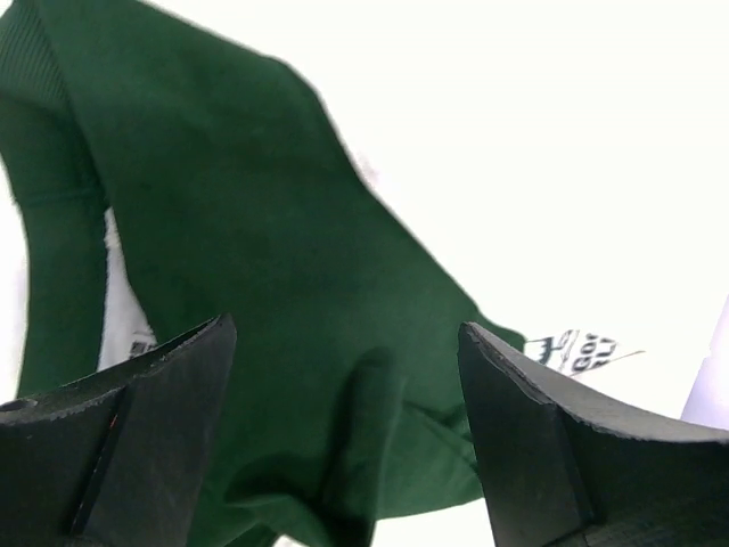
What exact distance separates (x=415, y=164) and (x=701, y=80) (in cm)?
33.3

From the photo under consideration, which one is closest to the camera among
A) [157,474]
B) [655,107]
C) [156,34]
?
[157,474]

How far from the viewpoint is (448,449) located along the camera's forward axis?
269 mm

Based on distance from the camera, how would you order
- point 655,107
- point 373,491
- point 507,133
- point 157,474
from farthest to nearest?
point 655,107
point 507,133
point 373,491
point 157,474

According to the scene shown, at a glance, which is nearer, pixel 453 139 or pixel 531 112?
pixel 453 139

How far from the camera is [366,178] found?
8.23 inches

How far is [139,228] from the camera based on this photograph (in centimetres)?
15.3

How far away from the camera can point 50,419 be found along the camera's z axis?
0.212ft

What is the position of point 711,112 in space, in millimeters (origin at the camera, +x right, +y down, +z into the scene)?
(328, -154, 415)

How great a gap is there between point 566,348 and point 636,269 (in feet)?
0.366

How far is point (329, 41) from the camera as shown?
0.184 meters

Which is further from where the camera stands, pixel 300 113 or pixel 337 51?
pixel 337 51

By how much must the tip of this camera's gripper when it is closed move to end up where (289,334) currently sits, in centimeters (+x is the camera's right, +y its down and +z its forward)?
(-2.6, 0.8, 4.9)

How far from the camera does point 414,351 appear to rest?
0.248 m

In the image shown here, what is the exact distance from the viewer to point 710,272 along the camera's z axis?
0.534 metres

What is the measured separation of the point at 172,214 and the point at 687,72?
425mm

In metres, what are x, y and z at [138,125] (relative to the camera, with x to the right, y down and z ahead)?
(-0.072, -0.048, 0.141)

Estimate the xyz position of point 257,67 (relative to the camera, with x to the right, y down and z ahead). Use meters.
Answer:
(-0.036, -0.073, 0.154)

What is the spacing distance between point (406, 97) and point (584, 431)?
0.184 m

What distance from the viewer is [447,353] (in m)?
0.264

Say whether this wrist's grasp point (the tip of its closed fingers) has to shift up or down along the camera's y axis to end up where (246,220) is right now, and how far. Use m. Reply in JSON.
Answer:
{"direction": "up", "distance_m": 0.039}

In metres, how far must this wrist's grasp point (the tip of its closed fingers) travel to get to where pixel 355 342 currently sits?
0.074

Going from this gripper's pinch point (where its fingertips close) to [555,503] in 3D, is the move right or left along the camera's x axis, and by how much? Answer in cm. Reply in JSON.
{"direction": "right", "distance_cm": 3.8}

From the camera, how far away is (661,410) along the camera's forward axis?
56.9 centimetres

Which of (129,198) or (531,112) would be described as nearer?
(129,198)

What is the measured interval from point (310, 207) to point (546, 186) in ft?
0.602

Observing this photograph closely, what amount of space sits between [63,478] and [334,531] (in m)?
0.176
